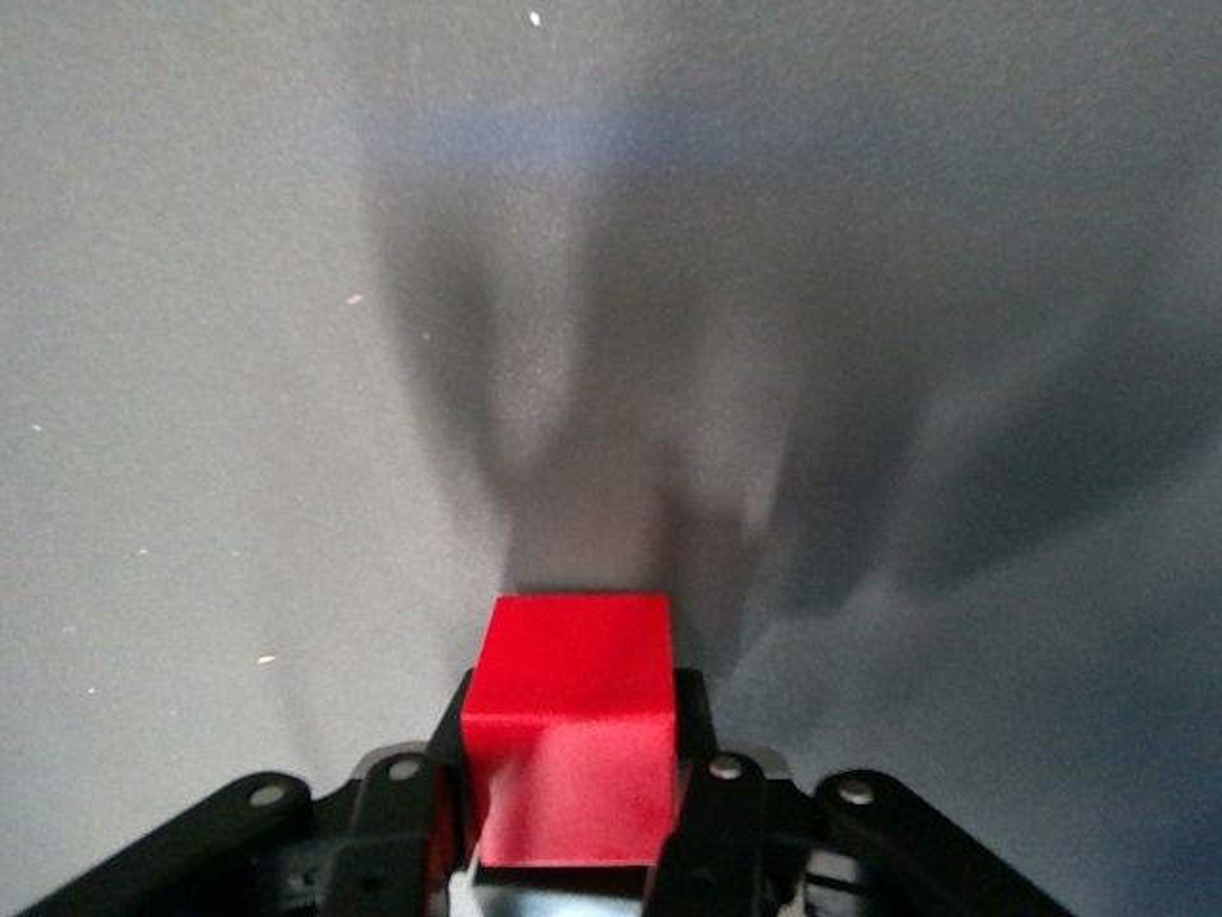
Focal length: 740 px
Input: how big is the red cube located at (573, 738) lengthwise
Measure in inches. No need to be exact.
Output: 2 in.
Input: Confirm or deny: the red cube located at (573, 738) is wider than 2 in.
Output: No.
